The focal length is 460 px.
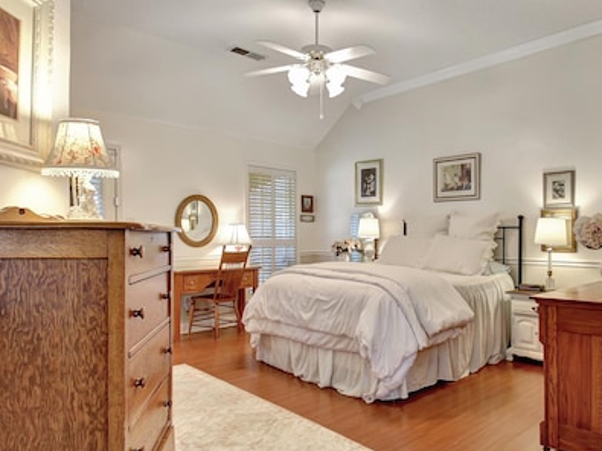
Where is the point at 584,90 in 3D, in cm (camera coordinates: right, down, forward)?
(268, -128, 407)

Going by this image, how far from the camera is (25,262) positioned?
4.42 ft

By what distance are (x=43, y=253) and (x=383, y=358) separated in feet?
7.49

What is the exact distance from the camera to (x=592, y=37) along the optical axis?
4015 millimetres

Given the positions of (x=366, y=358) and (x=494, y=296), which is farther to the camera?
(x=494, y=296)

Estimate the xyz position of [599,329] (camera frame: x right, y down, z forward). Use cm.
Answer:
(147, 51, 205)

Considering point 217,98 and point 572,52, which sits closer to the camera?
point 572,52

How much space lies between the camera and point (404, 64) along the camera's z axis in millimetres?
5218

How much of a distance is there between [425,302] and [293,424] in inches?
49.9

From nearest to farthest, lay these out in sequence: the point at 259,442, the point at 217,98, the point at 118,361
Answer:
the point at 118,361, the point at 259,442, the point at 217,98

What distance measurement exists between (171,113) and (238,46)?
132 cm

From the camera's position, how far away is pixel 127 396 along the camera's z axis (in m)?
1.32

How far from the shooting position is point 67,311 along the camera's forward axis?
1331mm

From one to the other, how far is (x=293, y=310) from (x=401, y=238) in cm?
189

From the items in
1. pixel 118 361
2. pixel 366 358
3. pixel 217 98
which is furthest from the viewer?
pixel 217 98

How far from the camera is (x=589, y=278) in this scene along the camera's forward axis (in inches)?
156

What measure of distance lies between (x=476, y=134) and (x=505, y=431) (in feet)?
11.3

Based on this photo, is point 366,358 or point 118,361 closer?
point 118,361

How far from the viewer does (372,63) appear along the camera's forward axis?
17.1ft

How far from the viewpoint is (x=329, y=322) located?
3466 millimetres

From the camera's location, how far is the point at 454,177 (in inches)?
205

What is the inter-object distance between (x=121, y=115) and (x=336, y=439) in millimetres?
4363

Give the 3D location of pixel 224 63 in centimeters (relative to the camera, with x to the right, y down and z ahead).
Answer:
(-80, -178, 538)
